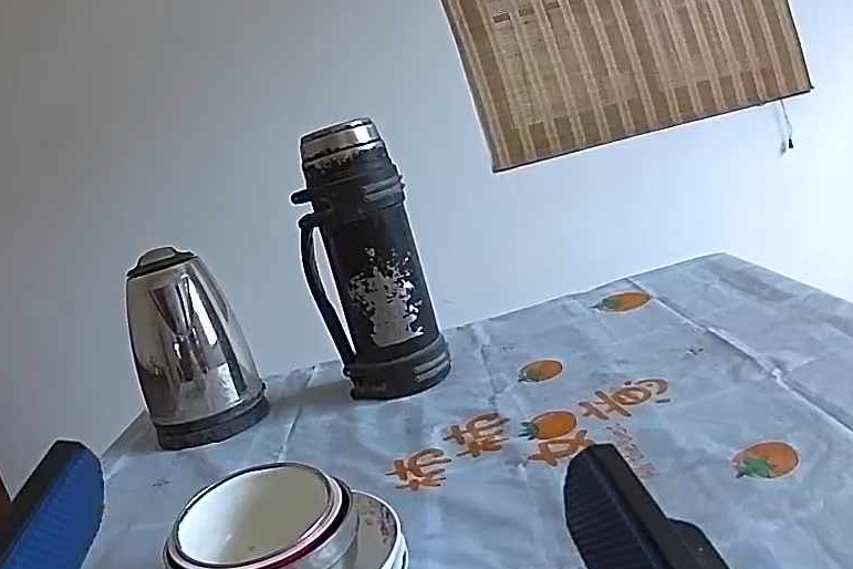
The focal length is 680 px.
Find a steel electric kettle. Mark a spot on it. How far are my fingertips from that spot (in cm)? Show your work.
Where the fingertips would meet: at (335, 453), depth ≈ 12.9 cm
Steel electric kettle: at (197, 350), depth ≈ 85.6 cm
Forward = object depth - fingertip depth = 85.6 - 12.9 = 72.7 cm
Right of the fingertips ≈ -17.0 cm
Down from the fingertips ≈ 7.2 cm
Distance = √(forward² + right² + down²) = √(72.7² + (-17.0)² + 7.2²) = 75.0 cm
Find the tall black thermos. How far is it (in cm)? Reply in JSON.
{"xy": [374, 262], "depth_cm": 79.8}
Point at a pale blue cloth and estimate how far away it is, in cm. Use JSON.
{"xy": [820, 499], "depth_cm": 35.0}
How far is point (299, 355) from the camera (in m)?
2.219
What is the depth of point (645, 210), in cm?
200.3
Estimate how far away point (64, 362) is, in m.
2.372
